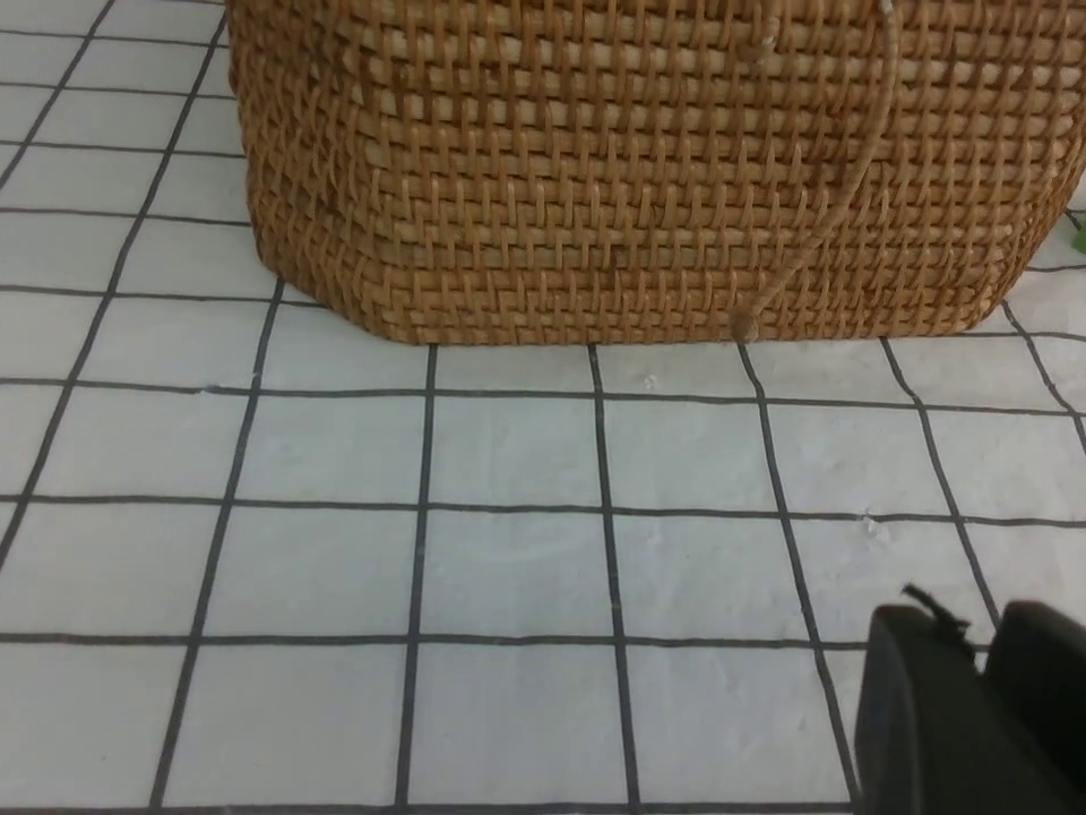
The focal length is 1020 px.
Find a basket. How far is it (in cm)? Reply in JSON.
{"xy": [674, 171], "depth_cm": 26.5}
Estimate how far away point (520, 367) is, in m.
0.295
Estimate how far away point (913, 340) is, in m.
0.321
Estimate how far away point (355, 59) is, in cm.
23.5
